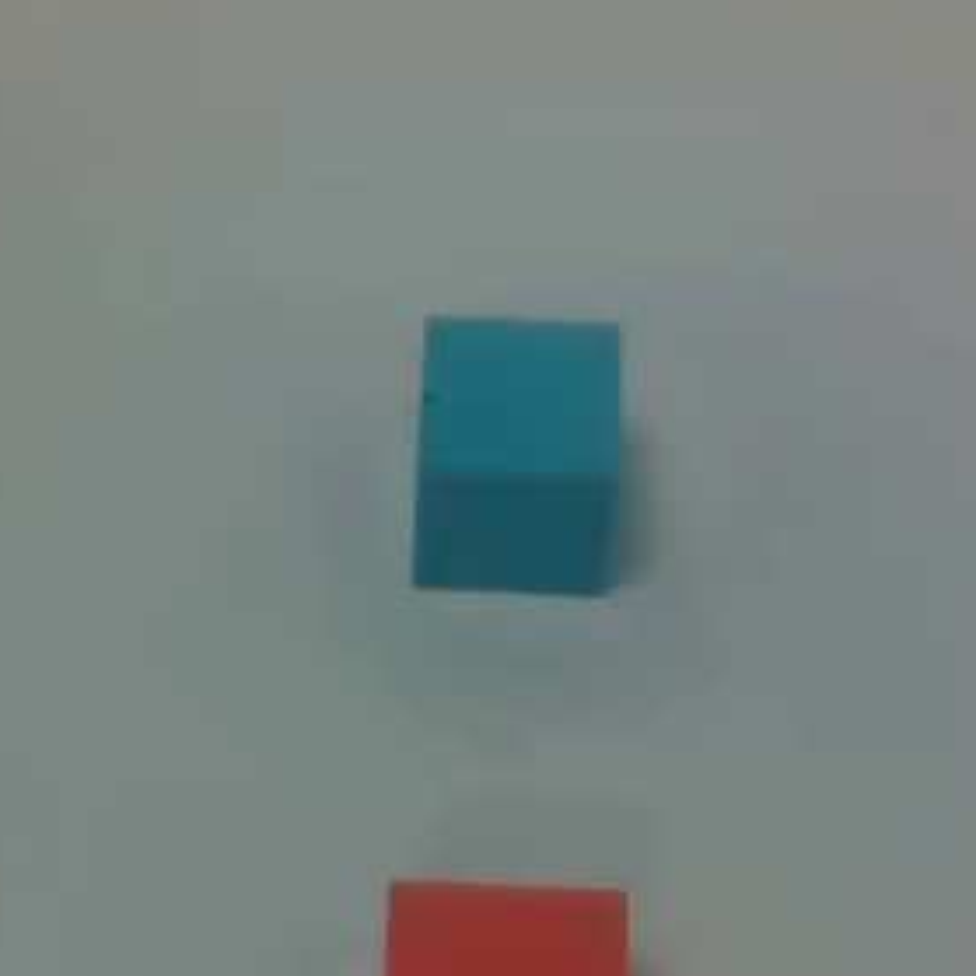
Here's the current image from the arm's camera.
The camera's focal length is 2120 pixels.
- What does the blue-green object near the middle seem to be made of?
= It seems to be made of a hard material, perhaps painted wood or plastic.
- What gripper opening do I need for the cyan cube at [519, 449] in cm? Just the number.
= 4.1
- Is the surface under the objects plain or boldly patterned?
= Plain
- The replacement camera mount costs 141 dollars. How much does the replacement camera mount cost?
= 141 dollars
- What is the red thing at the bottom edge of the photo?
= It looks like a block, partly cut off by the edge of the photo.
